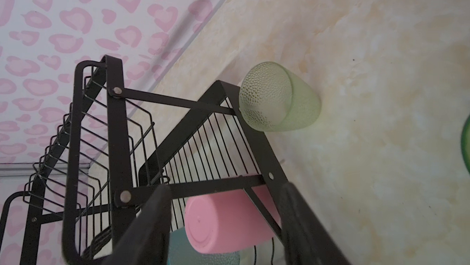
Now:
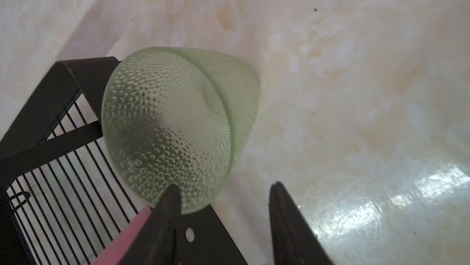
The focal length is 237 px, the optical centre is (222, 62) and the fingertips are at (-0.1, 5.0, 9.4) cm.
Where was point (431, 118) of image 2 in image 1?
[429, 121]
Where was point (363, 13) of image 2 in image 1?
[381, 60]
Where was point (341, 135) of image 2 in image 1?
[372, 134]
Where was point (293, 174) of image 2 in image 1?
[342, 162]
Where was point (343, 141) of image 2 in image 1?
[374, 138]
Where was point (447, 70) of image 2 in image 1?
[435, 91]
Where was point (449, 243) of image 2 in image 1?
[456, 215]
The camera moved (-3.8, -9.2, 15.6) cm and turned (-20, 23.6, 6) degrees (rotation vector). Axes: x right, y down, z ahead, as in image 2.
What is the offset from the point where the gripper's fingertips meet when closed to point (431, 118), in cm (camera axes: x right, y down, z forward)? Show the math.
In image 1: (429, 121)
Lens distortion: small
Without the rotation = (429, 121) rotated by (20, -23.6, -6) degrees = (296, 20)
Disparity in x = 296 - 431 = -135 px
Pixels from centre = 296 - 222 = 74 px
Depth = (focal length * move right - pixels from centre * move ahead) / disparity = (237 * (-3.8) - 74 * 15.6) / (-135) = (-900.6 - 1154.4) / (-135) = -2055 / (-135) = 15.2 cm
Right of the camera ≈ 13.5 cm
Down from the camera ≈ 3.3 cm
Offset = (right, down, depth) - fingertips = (13.5, 3.3, 15.2) - (-0.1, 5.0, 9.4) = (13.6, -1.7, 5.8) cm
Between the fingers? no
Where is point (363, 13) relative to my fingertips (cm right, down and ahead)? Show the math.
In image 1: (381, 60)
Lens distortion: small
Without the rotation = (381, 60) rotated by (20, -23.6, -6) degrees = (265, -31)
Disparity in x = 265 - 363 = -98 px
Pixels from centre = 265 - 222 = 43 px
Depth = (focal length * move right - pixels from centre * move ahead) / disparity = (237 * (-3.8) - 43 * 15.6) / (-98) = (-900.6 - 670.8) / (-98) = -1571.4 / (-98) = 16.0 cm
Right of the camera ≈ 9.6 cm
Down from the camera ≈ -3.1 cm
Offset = (right, down, depth) - fingertips = (9.6, -3.1, 16.0) - (-0.1, 5.0, 9.4) = (9.7, -8.1, 6.6) cm
Between the fingers? no
